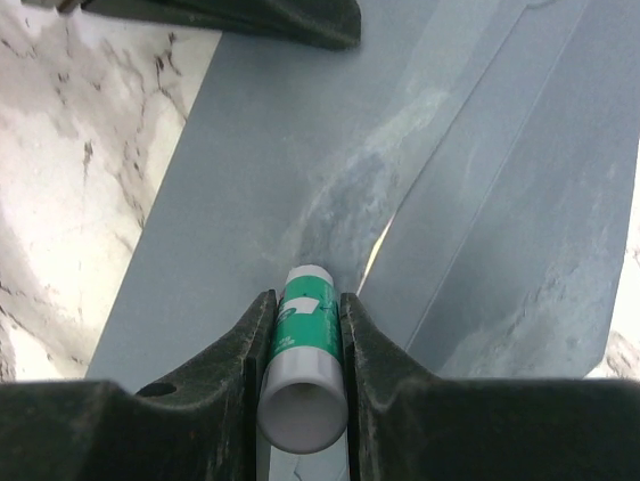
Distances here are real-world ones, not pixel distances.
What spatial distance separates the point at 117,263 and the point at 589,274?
178 millimetres

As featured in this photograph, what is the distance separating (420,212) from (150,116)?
0.351 ft

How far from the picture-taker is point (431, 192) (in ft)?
0.516

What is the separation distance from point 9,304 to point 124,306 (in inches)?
2.10

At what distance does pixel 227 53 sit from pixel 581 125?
127 millimetres

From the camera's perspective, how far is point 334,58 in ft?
0.513

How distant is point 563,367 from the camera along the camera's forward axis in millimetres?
160

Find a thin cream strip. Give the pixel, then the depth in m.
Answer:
(378, 244), 0.162 m

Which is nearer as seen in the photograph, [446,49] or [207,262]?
[446,49]

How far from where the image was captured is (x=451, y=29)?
150 millimetres

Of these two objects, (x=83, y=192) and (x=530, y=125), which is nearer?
(x=530, y=125)

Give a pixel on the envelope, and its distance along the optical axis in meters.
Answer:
(499, 195), 0.155 meters

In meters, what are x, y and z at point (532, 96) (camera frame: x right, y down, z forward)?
(0.072, -0.049, 0.149)

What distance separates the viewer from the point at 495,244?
0.157 metres

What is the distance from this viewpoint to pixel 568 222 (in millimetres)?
153

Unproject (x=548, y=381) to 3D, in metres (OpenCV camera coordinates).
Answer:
(0.018, 0.011, 0.033)

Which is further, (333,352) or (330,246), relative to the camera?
(330,246)

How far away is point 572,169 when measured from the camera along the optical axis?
0.494 feet

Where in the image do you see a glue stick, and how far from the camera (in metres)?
[302, 349], 0.107 metres

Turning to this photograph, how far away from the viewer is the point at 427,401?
0.122ft
